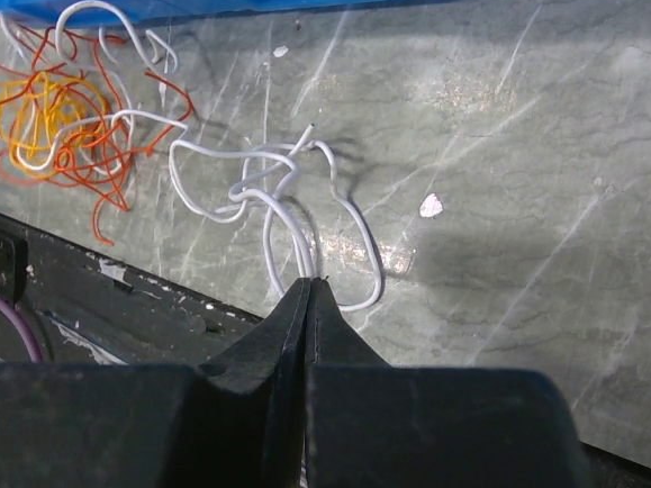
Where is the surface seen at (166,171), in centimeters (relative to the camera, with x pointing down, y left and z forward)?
(-4.3, 9.5, 26.3)

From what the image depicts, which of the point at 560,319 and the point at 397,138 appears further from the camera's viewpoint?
the point at 397,138

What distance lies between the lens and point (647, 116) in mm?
138

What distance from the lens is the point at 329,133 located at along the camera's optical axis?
0.20 m

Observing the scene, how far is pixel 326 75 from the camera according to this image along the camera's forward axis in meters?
0.20

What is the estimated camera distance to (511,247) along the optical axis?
16.4 cm

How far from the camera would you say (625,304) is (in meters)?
0.15

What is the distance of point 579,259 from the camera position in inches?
5.98

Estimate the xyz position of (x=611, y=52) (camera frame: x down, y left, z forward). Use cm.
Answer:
(-6.3, -9.4, 14.1)

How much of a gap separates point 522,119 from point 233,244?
152 mm

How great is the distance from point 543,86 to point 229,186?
15.5 cm

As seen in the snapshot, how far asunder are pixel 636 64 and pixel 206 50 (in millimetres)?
198

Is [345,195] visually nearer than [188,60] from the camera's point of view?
Yes

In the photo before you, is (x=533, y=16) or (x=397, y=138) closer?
(x=533, y=16)

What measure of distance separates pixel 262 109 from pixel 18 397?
0.668 feet

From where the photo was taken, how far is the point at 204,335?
0.26m

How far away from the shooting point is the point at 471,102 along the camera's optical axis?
16.6 centimetres
